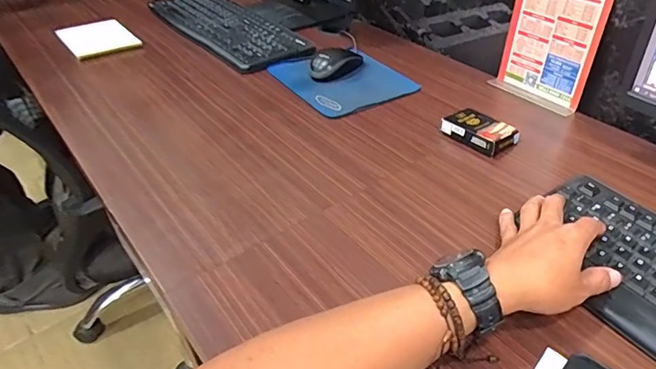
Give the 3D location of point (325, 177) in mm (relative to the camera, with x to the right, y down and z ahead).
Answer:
(1, -8, 552)

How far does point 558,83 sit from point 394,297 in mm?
518

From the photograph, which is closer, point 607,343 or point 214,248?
point 607,343

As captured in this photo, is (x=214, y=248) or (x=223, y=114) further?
(x=223, y=114)

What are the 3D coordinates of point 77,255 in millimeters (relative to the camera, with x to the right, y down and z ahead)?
(-473, 136, 996)

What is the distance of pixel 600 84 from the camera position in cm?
63.7

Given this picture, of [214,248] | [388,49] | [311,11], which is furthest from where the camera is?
[311,11]

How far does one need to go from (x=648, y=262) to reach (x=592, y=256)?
5.2 cm

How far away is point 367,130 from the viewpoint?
0.645 metres

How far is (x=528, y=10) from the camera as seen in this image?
67.6 centimetres

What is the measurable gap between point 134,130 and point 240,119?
0.274m

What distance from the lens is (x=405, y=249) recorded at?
0.474m

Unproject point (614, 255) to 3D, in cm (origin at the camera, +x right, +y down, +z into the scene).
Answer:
(27.4, 6.8, 40.2)

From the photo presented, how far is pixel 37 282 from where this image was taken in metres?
1.405

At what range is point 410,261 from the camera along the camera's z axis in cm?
46.4

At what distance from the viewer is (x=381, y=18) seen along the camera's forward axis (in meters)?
1.028

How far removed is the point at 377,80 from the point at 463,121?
18.5 cm

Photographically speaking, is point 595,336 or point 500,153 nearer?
point 595,336

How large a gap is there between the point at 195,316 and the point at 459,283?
24.4 cm

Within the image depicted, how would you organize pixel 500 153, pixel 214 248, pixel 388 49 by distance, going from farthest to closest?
pixel 388 49 → pixel 500 153 → pixel 214 248

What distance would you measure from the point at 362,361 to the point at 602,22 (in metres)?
0.575

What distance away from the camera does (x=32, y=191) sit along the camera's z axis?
5.638 ft

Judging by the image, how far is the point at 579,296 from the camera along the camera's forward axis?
344mm
